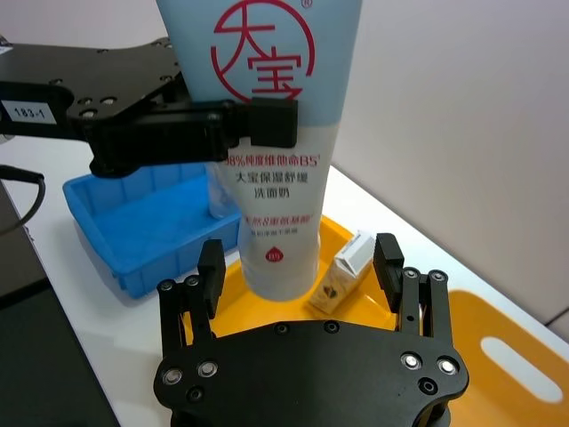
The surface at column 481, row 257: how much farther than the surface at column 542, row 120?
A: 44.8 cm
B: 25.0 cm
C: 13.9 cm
C: 13.9 cm
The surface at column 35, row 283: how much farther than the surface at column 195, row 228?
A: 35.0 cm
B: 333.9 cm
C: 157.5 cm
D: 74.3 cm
D: 74.3 cm
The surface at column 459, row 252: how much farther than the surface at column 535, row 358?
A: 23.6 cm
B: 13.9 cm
A: 23.6 cm
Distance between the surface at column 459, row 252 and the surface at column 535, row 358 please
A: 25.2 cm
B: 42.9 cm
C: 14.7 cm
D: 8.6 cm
A: 25.2 cm
